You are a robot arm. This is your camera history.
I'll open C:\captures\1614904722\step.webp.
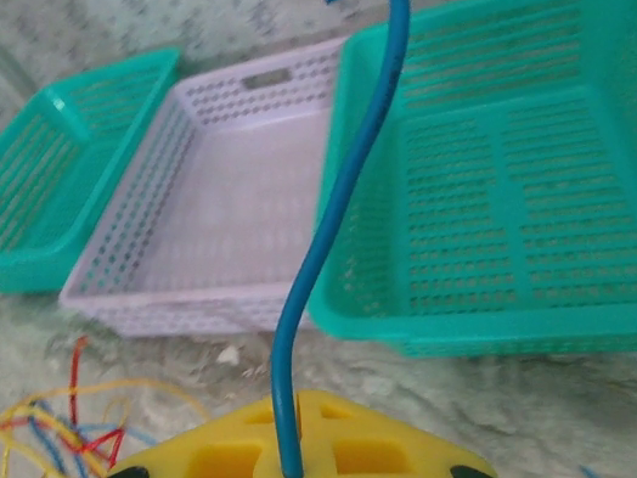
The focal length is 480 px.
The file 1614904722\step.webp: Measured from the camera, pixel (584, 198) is thirty-nine centimetres away.
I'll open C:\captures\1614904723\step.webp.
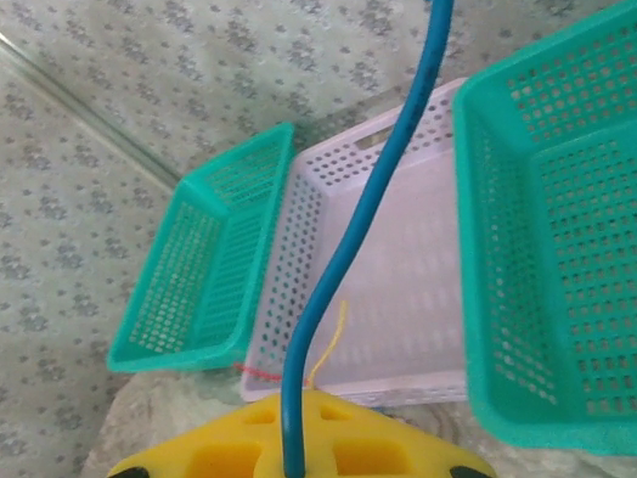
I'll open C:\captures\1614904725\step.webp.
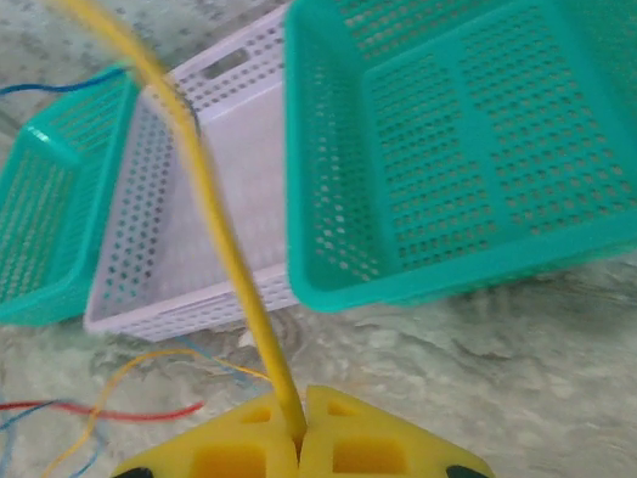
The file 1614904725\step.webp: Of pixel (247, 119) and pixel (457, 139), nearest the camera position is pixel (457, 139).
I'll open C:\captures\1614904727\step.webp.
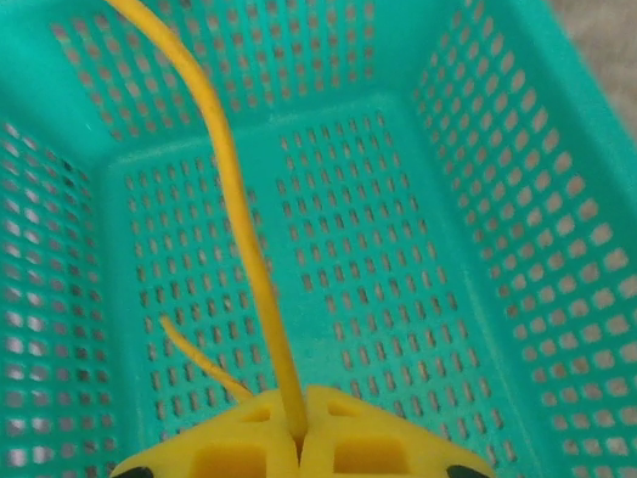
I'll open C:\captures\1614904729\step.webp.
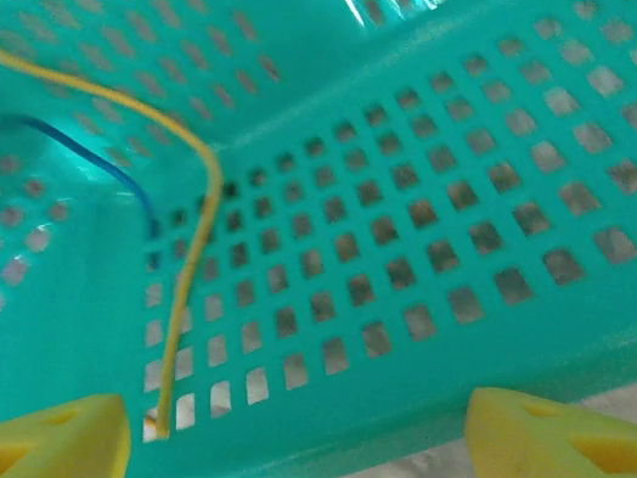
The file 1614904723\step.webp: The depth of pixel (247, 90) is seventy centimetres.
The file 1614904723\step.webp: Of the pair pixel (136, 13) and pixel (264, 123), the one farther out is pixel (264, 123).
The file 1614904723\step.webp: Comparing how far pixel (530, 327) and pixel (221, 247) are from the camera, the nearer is pixel (530, 327).
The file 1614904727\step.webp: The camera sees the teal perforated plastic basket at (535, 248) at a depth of twenty-two centimetres.
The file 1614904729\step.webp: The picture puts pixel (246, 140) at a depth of seventeen centimetres.
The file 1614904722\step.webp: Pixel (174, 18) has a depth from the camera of sixty-three centimetres.
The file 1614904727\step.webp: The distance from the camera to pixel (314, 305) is twenty-six centimetres.
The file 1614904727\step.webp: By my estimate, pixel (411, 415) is twenty-four centimetres from the camera.
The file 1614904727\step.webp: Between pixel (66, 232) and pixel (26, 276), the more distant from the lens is pixel (66, 232).
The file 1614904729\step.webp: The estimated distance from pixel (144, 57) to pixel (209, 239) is seven centimetres.
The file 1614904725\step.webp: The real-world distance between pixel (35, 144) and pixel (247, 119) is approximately thirty-seven centimetres.
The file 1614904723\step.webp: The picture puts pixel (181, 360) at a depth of fifty-two centimetres.
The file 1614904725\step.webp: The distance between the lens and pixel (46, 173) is seventy-one centimetres.
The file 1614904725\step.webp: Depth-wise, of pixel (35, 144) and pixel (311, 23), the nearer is pixel (311, 23).
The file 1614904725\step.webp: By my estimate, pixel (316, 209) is thirty-five centimetres from the camera.
